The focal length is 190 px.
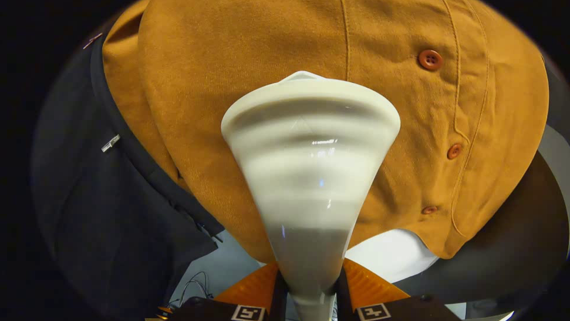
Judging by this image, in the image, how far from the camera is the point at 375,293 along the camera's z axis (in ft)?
0.223

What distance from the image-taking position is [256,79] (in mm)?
104

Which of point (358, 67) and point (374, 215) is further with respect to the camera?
point (374, 215)

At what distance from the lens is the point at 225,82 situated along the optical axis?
10.6 centimetres

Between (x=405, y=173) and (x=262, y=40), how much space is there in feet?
0.451

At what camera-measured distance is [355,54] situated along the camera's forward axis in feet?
0.288

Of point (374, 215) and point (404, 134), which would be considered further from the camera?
point (374, 215)

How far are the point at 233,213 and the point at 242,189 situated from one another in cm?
2.9

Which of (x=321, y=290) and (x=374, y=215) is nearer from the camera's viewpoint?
(x=321, y=290)

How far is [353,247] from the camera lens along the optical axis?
0.163 m

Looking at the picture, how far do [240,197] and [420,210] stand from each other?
15.4cm

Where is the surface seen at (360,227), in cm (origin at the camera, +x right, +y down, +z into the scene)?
(6.4, 6.6, 14.8)

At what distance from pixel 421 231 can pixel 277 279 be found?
0.156 metres

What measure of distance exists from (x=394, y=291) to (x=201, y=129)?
0.164 metres

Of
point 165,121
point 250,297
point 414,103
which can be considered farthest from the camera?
point 165,121

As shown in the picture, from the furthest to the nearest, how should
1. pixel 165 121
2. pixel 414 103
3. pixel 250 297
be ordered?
1. pixel 165 121
2. pixel 414 103
3. pixel 250 297

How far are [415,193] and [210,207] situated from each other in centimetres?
16.8

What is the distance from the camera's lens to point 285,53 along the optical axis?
9.4 centimetres

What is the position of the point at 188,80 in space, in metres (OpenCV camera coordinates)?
(-0.066, -0.062, 0.106)

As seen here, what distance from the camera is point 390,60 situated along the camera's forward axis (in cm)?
8.6

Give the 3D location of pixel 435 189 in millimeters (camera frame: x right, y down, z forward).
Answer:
(120, 23, 119)

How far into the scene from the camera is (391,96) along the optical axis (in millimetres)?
98

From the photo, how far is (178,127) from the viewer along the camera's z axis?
12.2 cm
